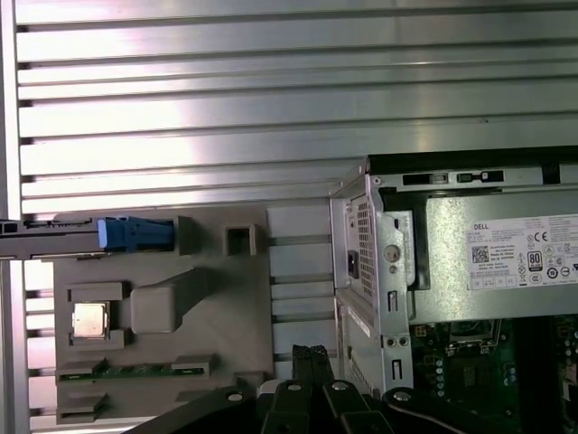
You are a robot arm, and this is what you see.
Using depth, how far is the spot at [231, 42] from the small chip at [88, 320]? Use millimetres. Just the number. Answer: 318
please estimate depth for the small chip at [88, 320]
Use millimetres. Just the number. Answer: 345
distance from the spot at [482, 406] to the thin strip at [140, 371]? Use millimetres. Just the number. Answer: 340
